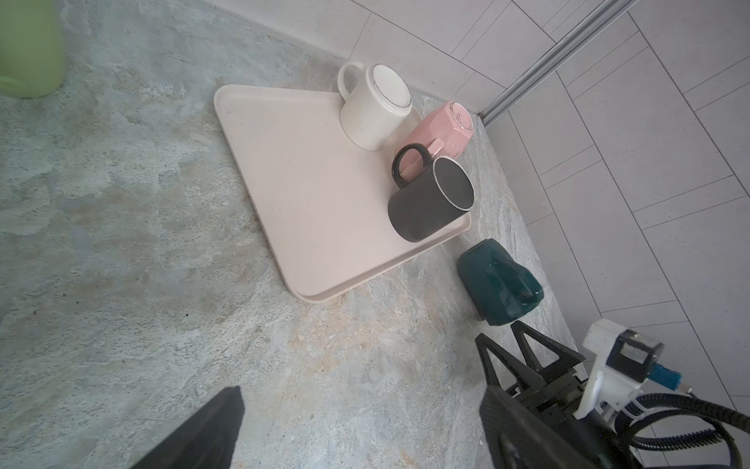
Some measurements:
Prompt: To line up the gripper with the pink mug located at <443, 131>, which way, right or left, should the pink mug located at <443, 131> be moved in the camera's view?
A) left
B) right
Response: A)

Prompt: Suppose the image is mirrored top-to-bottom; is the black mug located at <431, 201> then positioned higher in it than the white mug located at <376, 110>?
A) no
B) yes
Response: B)

